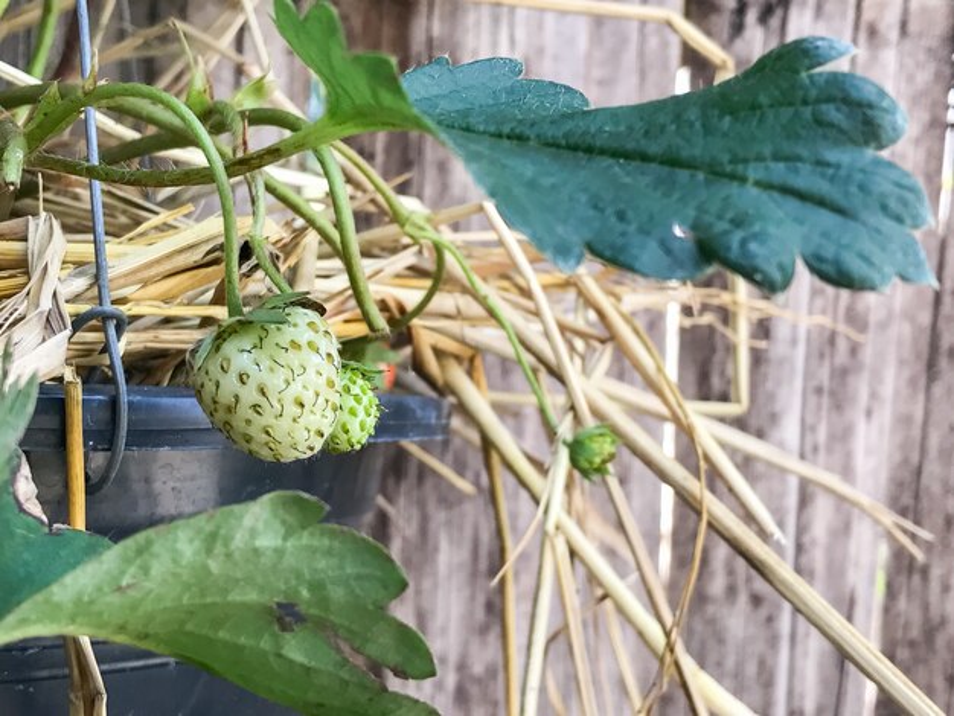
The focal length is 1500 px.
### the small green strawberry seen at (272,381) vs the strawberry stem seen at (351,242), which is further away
strawberry stem

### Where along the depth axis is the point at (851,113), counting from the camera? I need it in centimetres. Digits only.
20.2

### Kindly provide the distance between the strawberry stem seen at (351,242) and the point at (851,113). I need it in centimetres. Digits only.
10.6

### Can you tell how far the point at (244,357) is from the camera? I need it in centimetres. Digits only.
23.4

